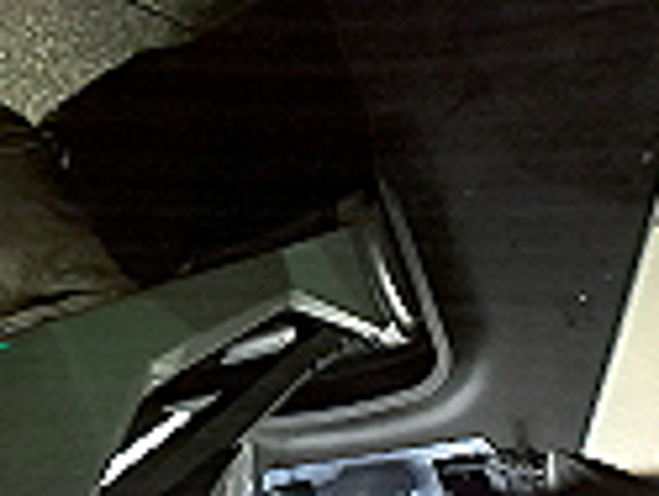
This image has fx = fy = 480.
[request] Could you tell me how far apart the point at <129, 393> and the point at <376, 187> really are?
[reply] roughly 25.9 centimeters
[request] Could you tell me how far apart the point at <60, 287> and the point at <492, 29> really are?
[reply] roughly 36.6 centimeters
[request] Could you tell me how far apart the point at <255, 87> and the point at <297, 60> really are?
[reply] roughly 4.9 centimeters
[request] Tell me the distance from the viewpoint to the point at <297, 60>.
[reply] roughly 43.2 centimeters
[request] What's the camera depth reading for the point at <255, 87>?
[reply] roughly 45.2 centimeters
